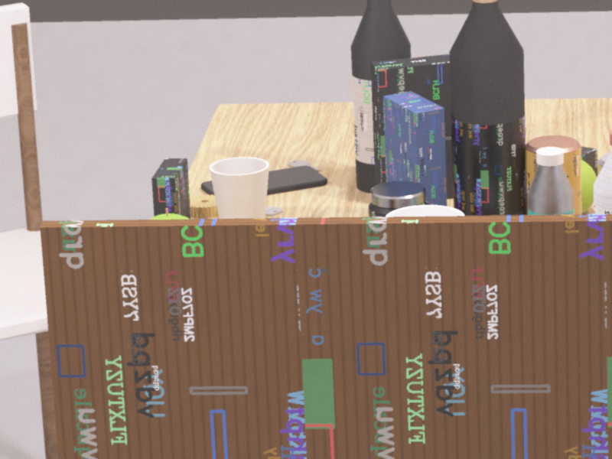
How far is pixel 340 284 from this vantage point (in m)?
2.685

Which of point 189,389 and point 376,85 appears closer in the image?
point 189,389

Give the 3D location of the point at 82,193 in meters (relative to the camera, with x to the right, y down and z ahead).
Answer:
(-0.517, -0.082, 6.344)

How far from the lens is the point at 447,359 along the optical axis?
270.0 centimetres

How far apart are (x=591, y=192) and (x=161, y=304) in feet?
2.680

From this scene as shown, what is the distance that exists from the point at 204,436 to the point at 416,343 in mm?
237

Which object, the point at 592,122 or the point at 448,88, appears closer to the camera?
the point at 448,88

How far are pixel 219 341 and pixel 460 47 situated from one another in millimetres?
655

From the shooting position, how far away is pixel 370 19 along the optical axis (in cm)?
343.9

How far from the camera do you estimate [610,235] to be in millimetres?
2642

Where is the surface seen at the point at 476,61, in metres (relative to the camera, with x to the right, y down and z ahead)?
(0.199, -0.196, 3.203)

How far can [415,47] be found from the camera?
7438 millimetres

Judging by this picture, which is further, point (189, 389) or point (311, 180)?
point (311, 180)

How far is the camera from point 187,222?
2.688 meters

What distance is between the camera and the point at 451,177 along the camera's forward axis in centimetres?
345.4

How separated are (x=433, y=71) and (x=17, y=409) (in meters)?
1.924

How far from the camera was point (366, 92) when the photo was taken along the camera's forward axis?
345.5cm
